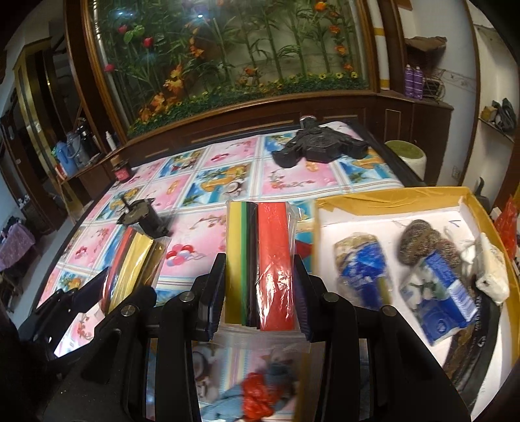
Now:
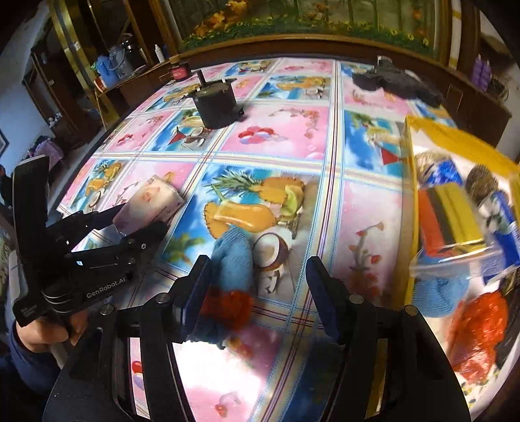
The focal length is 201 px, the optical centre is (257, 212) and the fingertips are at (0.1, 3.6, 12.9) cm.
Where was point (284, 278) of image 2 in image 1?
[210, 387]
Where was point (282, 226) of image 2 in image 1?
[203, 346]
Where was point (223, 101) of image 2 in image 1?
[146, 224]
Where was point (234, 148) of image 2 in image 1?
[162, 272]
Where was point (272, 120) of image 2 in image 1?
[192, 235]
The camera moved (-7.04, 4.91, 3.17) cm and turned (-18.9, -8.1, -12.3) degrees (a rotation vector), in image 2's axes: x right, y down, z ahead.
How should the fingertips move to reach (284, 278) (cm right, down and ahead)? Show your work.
Same point in image 1: (210, 387)
Lens distortion: too large to triangulate
Depth by eye: about 14.6 cm
Right of the camera: about 2.1 cm
Down from the camera: about 5.1 cm
Offset = (right, down, depth) - fingertips = (2.1, 5.1, 14.6) - (0.1, 3.6, 12.9) = (2.0, 1.5, 1.7) cm
Is that point where the fingertips would close? maybe
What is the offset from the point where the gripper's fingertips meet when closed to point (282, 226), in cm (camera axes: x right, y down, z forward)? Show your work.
Same point in image 1: (203, 346)
Lens distortion: too large to triangulate
Depth by eye: about 17.0 cm
Right of the camera = (x - centre x) * depth / focal length = (282 - 257) * 17.0 / 201 = 2.1 cm
Down from the camera = (y - centre y) * depth / focal length = (226 - 212) * 17.0 / 201 = 1.2 cm
Offset = (right, down, depth) - fingertips = (2.1, 1.2, 17.0) - (0.1, 3.6, 12.9) = (2.0, -2.4, 4.1) cm
Is that point where the fingertips would close? no
